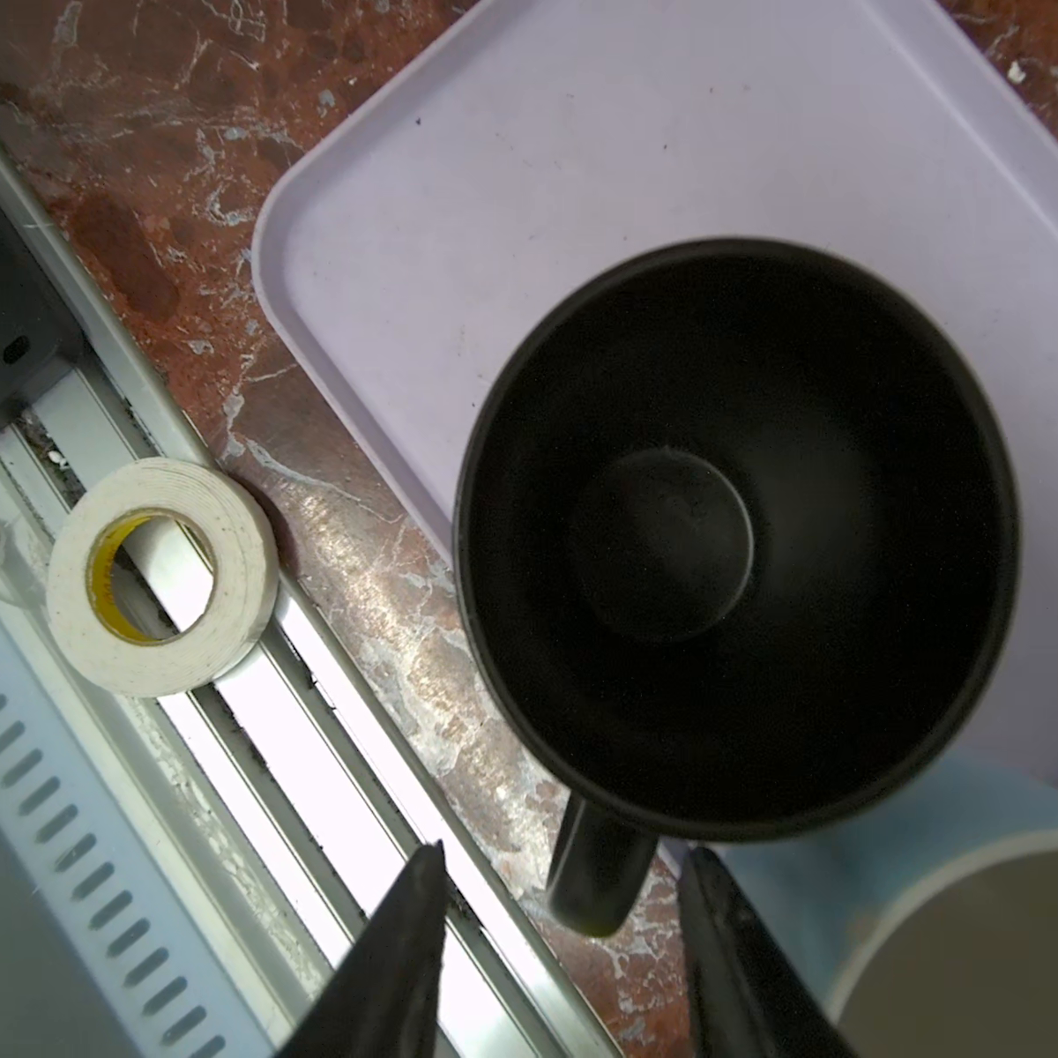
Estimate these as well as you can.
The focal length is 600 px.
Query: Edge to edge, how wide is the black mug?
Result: Just about 3.5 inches.
